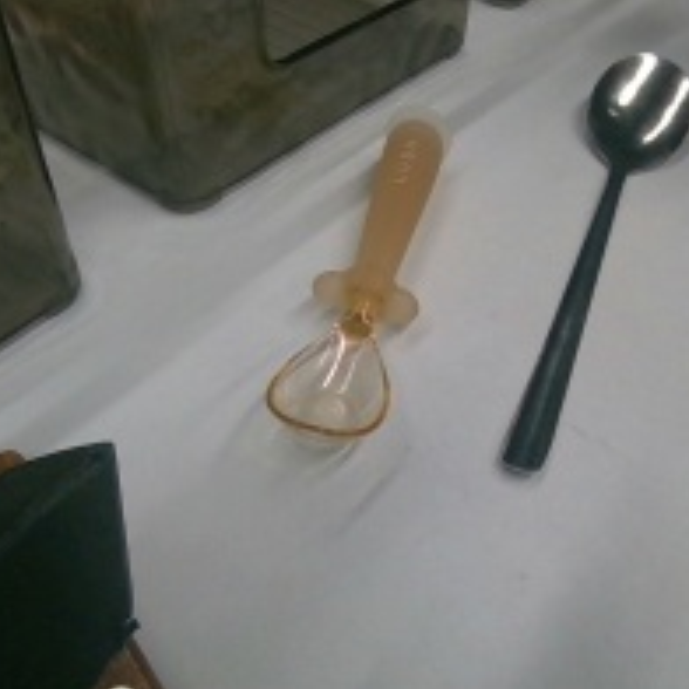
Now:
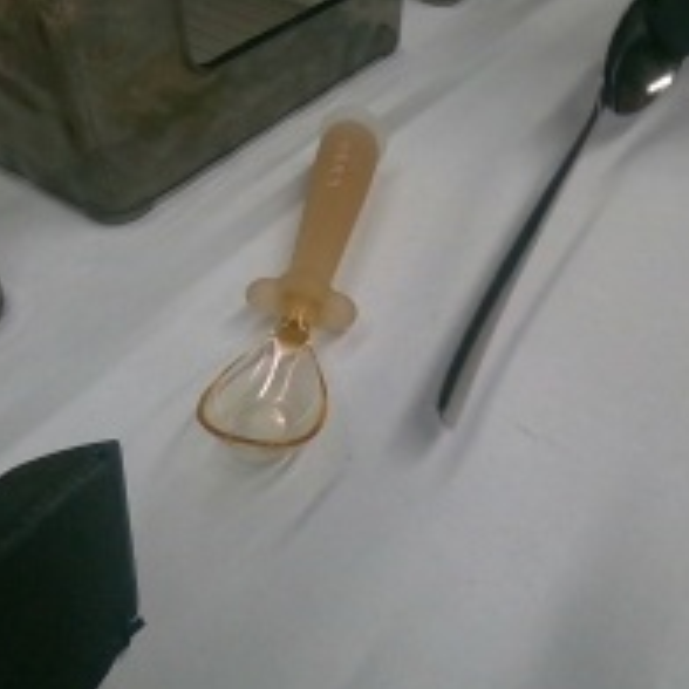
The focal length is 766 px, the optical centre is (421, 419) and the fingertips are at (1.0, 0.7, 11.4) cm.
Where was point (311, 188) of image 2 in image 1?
[377, 184]
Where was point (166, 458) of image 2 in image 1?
[233, 441]
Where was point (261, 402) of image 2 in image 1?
[326, 391]
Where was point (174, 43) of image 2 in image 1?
[252, 40]
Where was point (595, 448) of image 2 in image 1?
[648, 452]
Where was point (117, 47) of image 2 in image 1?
[200, 43]
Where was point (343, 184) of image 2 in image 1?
[408, 182]
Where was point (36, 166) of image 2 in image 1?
[113, 154]
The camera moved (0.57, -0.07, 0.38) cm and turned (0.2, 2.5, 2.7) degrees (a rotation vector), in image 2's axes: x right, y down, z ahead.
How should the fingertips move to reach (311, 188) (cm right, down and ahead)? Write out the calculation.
Match in image 1: (377, 184)
Lens distortion: small
Corrected for the turn = (377, 184) rotated by (-0.2, -2.5, -2.7) degrees = (332, 189)
Shift in x = 332 - 311 = 21 px
Pixels from centre = 332 - 421 = -89 px
Depth = (focal length * move right - pixels from centre * move ahead) / shift = (766 * 0.57 - (-89) * 0.38) / 21 = (436.62 - (-33.82)) / 21 = 470.44 / 21 = 22.4 cm
Right of the camera = (x - centre x) * depth / focal length = (311 - 421) * 22.4 / 766 = -3.2 cm
Down from the camera = (y - centre y) * depth / focal length = (188 - 419) * 22.4 / 766 = -6.8 cm
Offset = (right, down, depth) - fingertips = (-3.2, -6.8, 22.4) - (1.0, 0.7, 11.4) = (-4.2, -7.5, 11.0) cm
Is that point where the fingertips would close? no
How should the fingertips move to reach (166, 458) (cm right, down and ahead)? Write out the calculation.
Match in image 1: (233, 441)
Lens distortion: small
Corrected for the turn = (233, 441) rotated by (-0.2, -2.5, -2.7) degrees = (198, 454)
Shift in x = 198 - 166 = 32 px
Pixels from centre = 198 - 421 = -223 px
Depth = (focal length * move right - pixels from centre * move ahead) / shift = (766 * 0.57 - (-223) * 0.38) / 32 = (436.62 - (-84.74)) / 32 = 521.36 / 32 = 16.3 cm
Right of the camera = (x - centre x) * depth / focal length = (166 - 421) * 16.3 / 766 = -5.4 cm
Down from the camera = (y - centre y) * depth / focal length = (458 - 419) * 16.3 / 766 = 0.8 cm
Offset = (right, down, depth) - fingertips = (-5.4, 0.8, 16.3) - (1.0, 0.7, 11.4) = (-6.4, 0.1, 4.9) cm
Is that point where the fingertips would close? no
